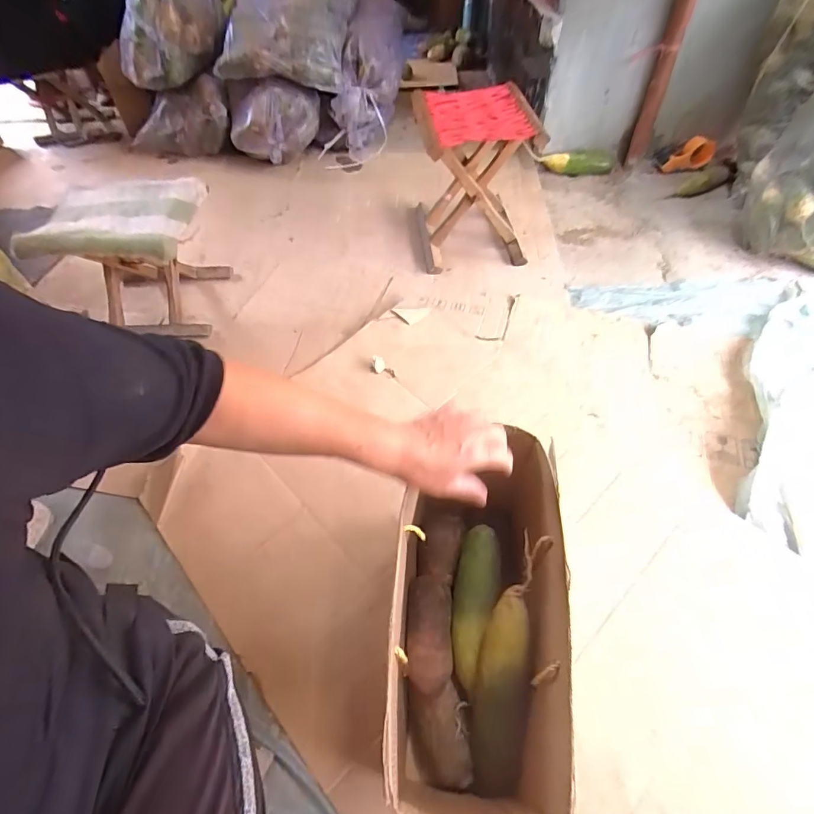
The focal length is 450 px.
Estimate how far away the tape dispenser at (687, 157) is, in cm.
141.2
